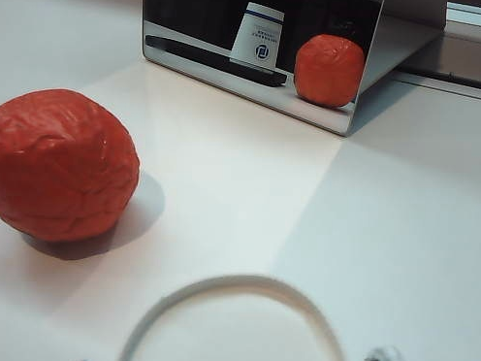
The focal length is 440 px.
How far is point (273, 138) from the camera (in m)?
0.31
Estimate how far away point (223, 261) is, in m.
0.23
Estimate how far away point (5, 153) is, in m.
0.19
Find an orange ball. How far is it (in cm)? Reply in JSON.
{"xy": [54, 162], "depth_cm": 19.0}
